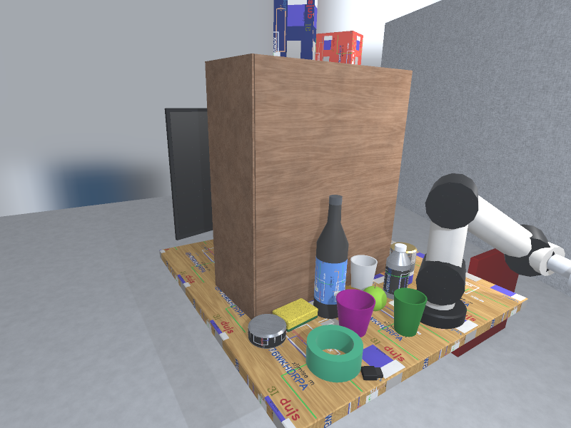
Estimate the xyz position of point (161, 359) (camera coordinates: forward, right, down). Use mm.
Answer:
(1950, -693, 817)

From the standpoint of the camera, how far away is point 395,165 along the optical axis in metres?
0.988

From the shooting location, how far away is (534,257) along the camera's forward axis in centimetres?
86.3

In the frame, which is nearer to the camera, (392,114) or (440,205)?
(440,205)

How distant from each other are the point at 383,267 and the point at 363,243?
15.0 cm

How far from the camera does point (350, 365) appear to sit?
0.656 m

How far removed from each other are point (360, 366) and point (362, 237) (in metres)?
0.385

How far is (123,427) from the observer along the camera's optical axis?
5.074ft

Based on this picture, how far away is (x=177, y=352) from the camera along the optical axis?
6.585 feet

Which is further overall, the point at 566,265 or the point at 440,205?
the point at 566,265

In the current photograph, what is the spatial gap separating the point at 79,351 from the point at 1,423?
47.8 centimetres

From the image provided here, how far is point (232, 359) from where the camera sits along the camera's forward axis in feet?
2.434

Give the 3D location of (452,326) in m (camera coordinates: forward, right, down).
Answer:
(0.820, 0.392, 0.265)

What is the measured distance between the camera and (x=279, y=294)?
855mm

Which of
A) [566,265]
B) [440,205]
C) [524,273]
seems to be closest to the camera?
[440,205]

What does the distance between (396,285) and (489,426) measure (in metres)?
1.203

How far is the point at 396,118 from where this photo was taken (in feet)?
3.075

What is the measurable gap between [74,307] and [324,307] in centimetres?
224.1

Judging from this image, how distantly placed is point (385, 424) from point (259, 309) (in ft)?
3.856

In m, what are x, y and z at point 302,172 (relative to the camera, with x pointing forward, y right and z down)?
(0.795, 0.040, -0.095)

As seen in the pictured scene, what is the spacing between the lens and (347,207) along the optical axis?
916 mm

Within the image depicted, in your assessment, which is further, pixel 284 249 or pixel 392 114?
pixel 392 114

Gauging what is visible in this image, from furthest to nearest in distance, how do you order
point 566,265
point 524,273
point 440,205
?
point 524,273, point 566,265, point 440,205
